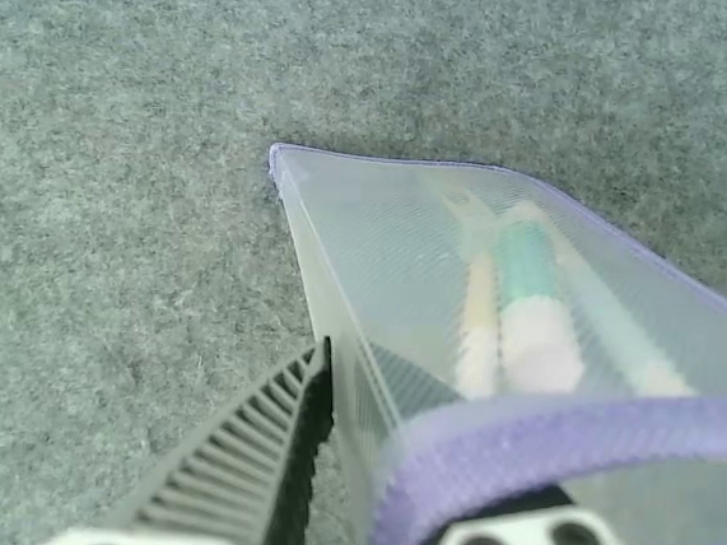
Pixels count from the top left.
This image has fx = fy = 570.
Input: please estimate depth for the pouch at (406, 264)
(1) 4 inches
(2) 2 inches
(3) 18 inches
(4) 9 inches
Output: 4
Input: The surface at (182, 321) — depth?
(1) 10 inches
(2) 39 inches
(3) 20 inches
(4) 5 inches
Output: 1
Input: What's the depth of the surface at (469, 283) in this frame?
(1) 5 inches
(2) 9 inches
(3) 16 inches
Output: 2
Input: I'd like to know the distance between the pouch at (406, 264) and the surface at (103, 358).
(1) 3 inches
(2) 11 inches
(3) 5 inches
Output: 3
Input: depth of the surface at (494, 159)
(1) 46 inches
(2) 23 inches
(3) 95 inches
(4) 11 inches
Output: 4
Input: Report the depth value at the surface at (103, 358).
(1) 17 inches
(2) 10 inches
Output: 2
